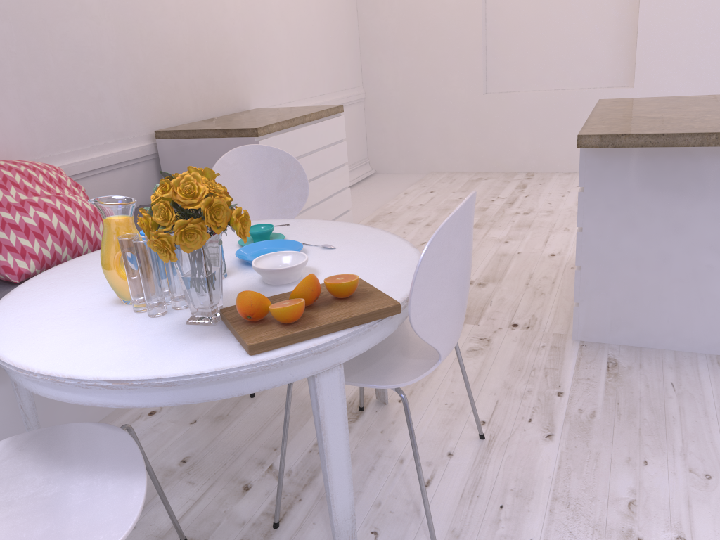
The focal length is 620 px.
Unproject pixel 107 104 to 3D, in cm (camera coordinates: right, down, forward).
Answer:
(-126, -83, 311)

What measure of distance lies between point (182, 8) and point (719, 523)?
351 cm

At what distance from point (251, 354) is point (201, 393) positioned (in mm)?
122

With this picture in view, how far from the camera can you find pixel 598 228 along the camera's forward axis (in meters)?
2.34

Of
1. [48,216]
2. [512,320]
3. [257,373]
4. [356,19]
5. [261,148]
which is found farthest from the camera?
[356,19]

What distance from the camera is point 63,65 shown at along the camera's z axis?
287 cm

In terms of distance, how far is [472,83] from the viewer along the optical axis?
5.55 m

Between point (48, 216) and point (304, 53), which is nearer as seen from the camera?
point (48, 216)

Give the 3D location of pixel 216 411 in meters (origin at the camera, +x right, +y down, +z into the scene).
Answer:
(-0.51, 0.51, 2.23)

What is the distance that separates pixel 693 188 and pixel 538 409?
94cm

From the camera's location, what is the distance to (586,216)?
234 centimetres

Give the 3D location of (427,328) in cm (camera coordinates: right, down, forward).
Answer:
(15, 13, 143)

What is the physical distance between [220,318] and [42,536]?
534 millimetres

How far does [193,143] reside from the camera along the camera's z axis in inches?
130

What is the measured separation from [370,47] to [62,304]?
4.82 m

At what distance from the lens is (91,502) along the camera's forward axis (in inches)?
45.2

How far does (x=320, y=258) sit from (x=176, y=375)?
26.7 inches

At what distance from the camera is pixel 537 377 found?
2.28m

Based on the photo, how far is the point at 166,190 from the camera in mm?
1244

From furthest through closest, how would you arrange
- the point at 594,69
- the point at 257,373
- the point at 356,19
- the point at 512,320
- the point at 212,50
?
the point at 356,19 > the point at 594,69 > the point at 212,50 > the point at 512,320 > the point at 257,373

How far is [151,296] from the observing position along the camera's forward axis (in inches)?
56.4

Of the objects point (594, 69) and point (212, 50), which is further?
point (594, 69)

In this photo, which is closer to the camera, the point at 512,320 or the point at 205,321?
the point at 205,321
